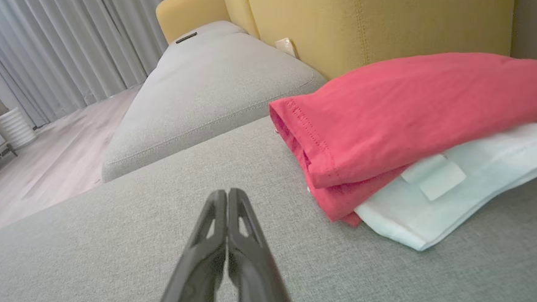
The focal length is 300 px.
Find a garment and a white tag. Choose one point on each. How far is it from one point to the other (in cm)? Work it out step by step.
Garment: at (510, 157), depth ~ 16.7 cm
White tag: at (434, 174), depth ~ 18.8 cm
Offset in the image plane ~ 3.3 cm
Depth offset = 18.8 - 16.7 = 2.1 cm
Distance = sqrt(offset in the image plane**2 + depth offset**2) = sqrt(3.3**2 + 2.1**2) = 3.9 cm
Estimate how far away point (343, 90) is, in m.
0.24
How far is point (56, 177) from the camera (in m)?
1.86
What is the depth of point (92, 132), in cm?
247.8
